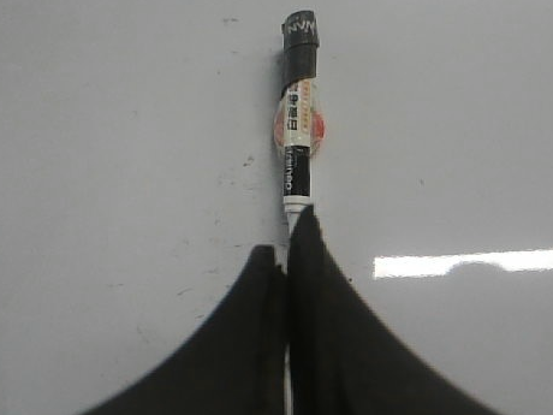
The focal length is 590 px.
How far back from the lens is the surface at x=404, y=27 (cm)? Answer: Around 35.4 centimetres.
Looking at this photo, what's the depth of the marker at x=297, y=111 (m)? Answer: Close to 0.325 metres.
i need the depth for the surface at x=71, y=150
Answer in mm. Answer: Maybe 361 millimetres.
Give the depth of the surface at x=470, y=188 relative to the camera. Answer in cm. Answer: I'd say 33.6 centimetres.
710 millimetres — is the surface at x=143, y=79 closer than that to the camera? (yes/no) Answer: yes
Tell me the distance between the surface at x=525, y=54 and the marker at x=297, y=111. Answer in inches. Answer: roughly 5.7 inches
